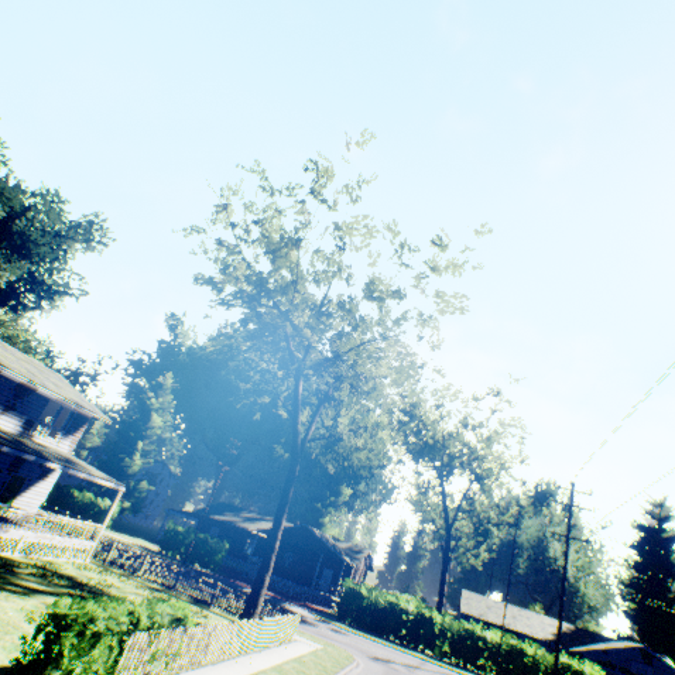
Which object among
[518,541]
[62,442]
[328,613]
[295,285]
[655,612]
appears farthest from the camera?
[518,541]

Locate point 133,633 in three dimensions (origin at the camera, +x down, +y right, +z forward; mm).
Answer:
(7345, -5040, 11098)

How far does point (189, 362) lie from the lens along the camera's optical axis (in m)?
75.1

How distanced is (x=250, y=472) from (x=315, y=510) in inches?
491

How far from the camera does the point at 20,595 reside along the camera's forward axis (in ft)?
52.4

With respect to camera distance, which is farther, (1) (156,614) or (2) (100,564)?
(2) (100,564)

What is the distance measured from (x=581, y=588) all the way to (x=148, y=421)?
66.3 m

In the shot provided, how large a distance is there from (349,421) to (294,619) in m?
53.9

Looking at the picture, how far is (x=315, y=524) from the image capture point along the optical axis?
72.4 metres

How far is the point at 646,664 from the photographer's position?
3826cm

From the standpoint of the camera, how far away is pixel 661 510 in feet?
194

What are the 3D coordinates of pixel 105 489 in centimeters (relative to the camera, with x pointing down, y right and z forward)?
(1709, -2590, 5069)

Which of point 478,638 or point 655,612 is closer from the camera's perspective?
point 478,638

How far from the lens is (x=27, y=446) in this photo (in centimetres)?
2304

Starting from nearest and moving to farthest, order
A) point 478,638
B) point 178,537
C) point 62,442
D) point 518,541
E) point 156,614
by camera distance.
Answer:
point 156,614
point 62,442
point 478,638
point 178,537
point 518,541

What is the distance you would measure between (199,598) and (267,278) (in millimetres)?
18227

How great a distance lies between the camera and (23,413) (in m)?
26.5

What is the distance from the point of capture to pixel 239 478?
77296mm

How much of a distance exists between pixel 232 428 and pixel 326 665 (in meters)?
50.5

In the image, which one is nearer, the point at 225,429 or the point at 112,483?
the point at 112,483

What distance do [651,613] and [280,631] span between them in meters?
57.2

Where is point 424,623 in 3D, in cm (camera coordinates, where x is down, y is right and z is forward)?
(2323, 703, 3567)

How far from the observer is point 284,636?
71.2ft
